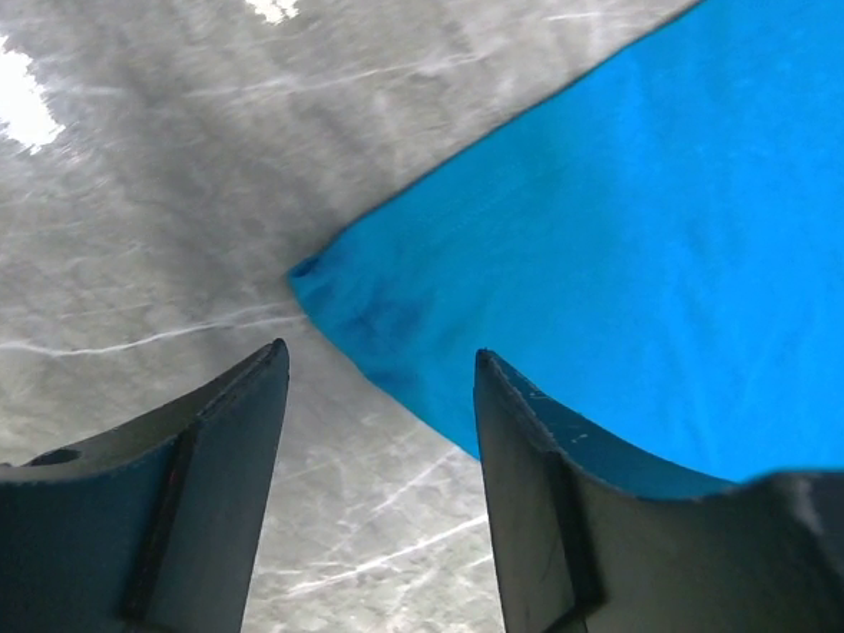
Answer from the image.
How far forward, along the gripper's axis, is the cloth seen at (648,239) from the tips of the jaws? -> ~7.1 cm
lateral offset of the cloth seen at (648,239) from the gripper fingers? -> right: 9.9 cm
